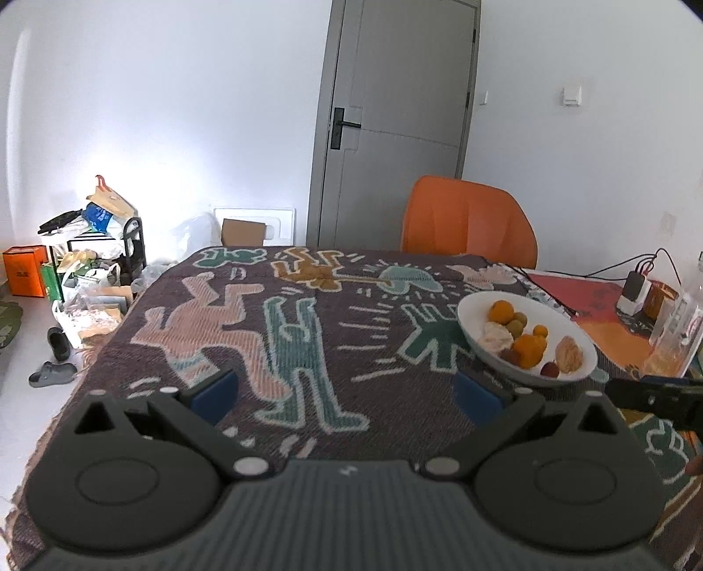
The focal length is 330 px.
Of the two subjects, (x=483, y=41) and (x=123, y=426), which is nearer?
(x=123, y=426)

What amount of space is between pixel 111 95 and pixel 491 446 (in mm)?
2178

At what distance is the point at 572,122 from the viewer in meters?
0.920

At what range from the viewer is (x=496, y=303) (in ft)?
1.411

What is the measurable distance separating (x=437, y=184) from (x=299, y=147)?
39.43 inches

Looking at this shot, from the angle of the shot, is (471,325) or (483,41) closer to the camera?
(471,325)

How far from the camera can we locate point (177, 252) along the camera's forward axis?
1.597 m

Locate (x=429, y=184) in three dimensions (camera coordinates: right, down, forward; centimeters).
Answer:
(23.9, -31.6, 89.5)

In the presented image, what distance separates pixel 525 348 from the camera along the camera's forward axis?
0.341 m

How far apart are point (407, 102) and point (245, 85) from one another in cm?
89.4

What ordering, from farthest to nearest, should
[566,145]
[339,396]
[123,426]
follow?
[566,145]
[339,396]
[123,426]

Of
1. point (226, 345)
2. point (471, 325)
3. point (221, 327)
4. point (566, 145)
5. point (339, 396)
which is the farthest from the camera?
point (566, 145)

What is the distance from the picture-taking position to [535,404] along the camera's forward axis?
80mm

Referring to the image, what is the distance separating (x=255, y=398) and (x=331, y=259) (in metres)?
0.362

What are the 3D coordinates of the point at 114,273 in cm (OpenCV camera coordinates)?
(-120.2, -10.0, 137.2)

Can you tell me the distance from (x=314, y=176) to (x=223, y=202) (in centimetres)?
52.7

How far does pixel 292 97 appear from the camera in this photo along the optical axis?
1.493 m

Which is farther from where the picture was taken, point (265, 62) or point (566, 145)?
point (265, 62)

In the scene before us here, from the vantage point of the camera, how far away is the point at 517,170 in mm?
1311

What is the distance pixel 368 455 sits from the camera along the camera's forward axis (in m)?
0.237

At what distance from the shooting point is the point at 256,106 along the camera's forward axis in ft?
4.875

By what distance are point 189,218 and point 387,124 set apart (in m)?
1.185

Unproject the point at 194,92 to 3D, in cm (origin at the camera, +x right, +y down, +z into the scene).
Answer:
(-82.7, -108.5, 137.7)
